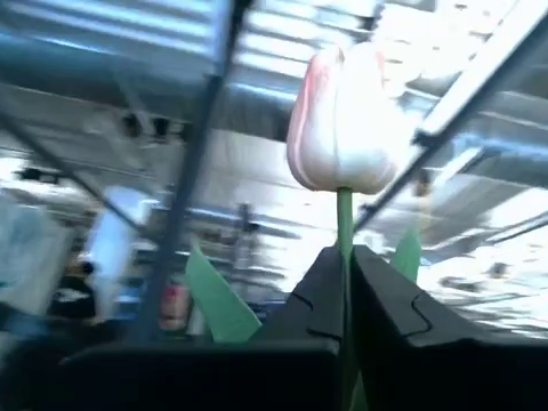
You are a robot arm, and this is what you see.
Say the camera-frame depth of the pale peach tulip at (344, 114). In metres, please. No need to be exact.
0.09 metres
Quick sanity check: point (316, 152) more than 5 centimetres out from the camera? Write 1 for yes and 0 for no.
1
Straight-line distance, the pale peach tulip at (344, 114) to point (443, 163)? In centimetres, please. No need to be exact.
301 centimetres
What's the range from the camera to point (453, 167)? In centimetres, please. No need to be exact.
279 centimetres
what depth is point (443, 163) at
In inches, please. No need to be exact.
110 inches
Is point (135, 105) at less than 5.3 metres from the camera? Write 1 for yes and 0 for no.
1
